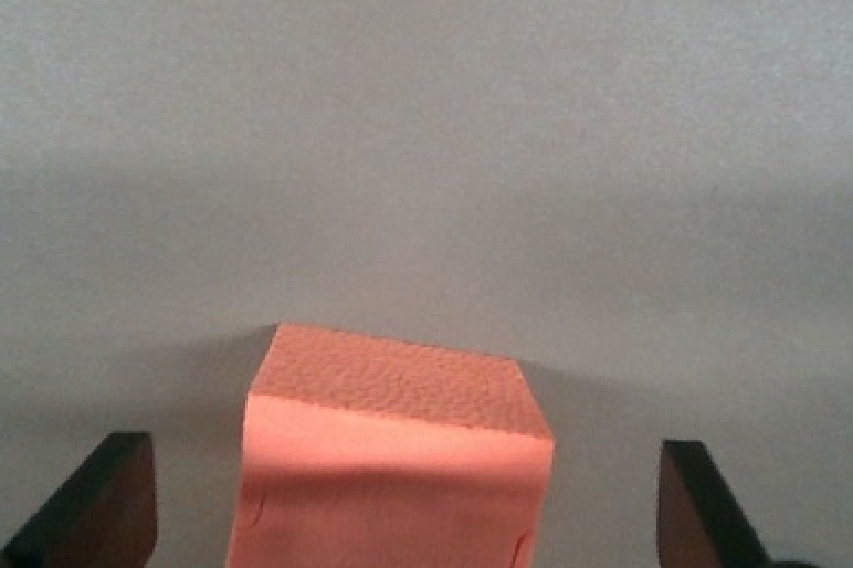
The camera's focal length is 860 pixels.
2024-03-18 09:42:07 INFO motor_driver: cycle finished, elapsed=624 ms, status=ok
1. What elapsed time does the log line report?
The log line reports an elapsed time of 624 ms.
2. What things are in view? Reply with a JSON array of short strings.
["coral-coloured block", "two dark gripper fingers", "plain grey surface"]
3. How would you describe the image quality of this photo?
Slightly grainy and soft
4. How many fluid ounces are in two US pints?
There are 32 US fluid ounces in two US pints.
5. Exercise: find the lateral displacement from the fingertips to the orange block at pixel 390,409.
Centering the tool tip on the orange block at pixel 390,409 calls for a sideways translation of 0.3 centimetres to the left.
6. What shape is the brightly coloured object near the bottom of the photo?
It is a boxy block with flat faces and straight edges.
